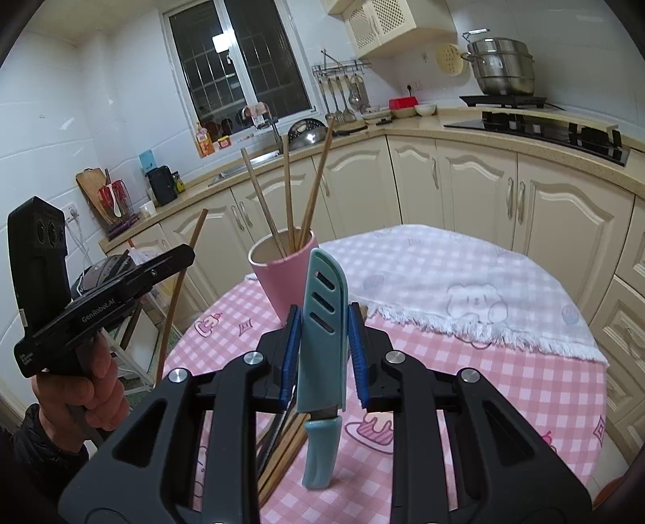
distant one of the white towel at pixel (464, 290), the teal sheathed knife at pixel (324, 334): The white towel
straight-line distance the teal sheathed knife at pixel (324, 334) to the pink checked cloth at pixel (507, 391): 7.7in
estimated 3D distance, the white towel at pixel (464, 290) to the spot at (476, 144): 26.5in
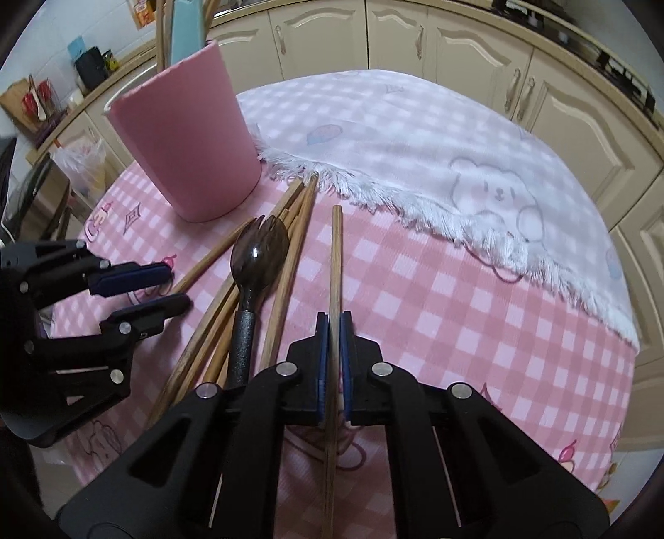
distant one of the wooden chopstick at pixel (335, 257), the pink checked cloth at pixel (456, 332): The wooden chopstick
straight-line distance the spot at (382, 248) to the pink checked cloth at pixel (456, 332): 2.5in
estimated 3D distance, the wooden chopstick at pixel (335, 257) to the pink holder cup at pixel (186, 141): 4.3in
